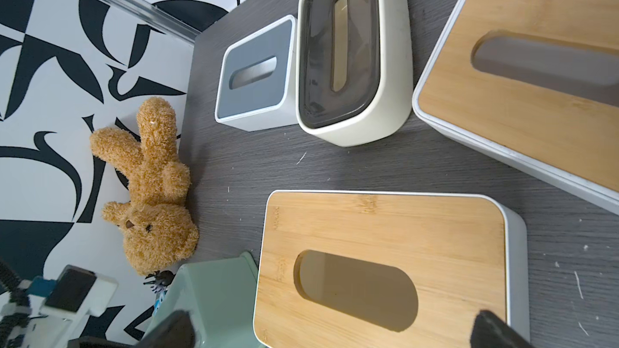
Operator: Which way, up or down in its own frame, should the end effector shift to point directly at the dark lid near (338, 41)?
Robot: You'd move up.
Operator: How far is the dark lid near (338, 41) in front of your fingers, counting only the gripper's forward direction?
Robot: Estimated 27.0 centimeters.
